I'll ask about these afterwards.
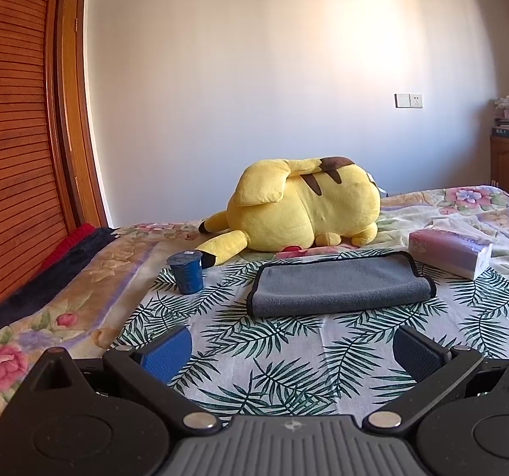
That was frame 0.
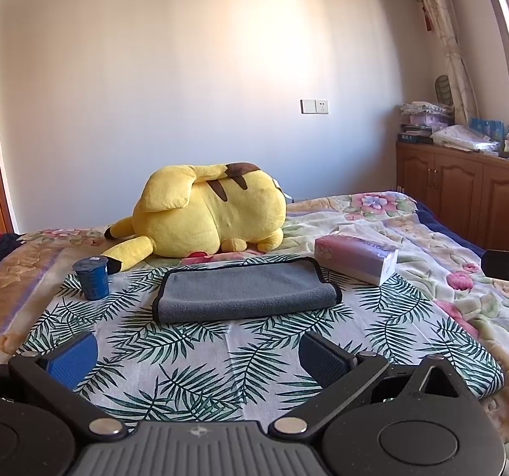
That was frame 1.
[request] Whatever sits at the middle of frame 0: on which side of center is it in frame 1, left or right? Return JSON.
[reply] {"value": "left"}
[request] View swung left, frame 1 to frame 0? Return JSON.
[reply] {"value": "yes"}
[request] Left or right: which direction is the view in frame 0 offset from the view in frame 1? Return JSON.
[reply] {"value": "left"}
